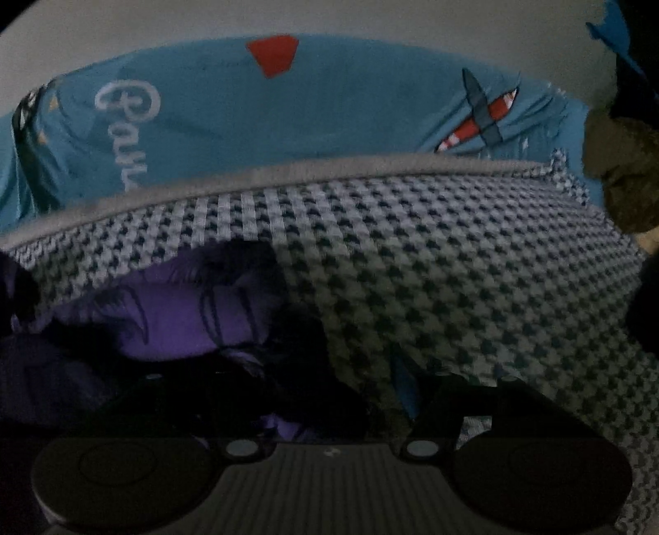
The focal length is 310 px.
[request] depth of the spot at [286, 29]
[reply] about 308 millimeters
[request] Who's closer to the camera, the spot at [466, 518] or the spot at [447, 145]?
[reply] the spot at [466, 518]
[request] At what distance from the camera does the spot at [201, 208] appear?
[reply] about 280 millimeters
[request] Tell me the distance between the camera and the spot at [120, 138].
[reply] about 251 millimeters
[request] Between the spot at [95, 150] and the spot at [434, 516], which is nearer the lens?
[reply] the spot at [434, 516]
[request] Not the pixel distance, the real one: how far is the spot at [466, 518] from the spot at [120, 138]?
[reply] about 393 millimeters
